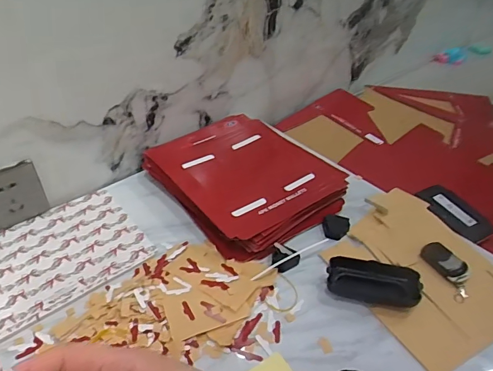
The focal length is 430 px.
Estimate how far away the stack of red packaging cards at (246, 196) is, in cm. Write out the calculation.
Opposite edges: (144, 153), (344, 202)
Actual size ~ 33.1 cm
Apparent size = sqrt((344 - 144)**2 + (202 - 153)**2) = 206 px
Depth = focal length * actual size / apparent size = 430 * 33.1 / 206 = 69.1 cm
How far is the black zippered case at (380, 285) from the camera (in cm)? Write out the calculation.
Opposite edges: (327, 276), (422, 289)
Actual size ~ 12.0 cm
Apparent size = sqrt((422 - 327)**2 + (289 - 276)**2) = 96 px
Depth = focal length * actual size / apparent size = 430 * 12.0 / 96 = 53.8 cm
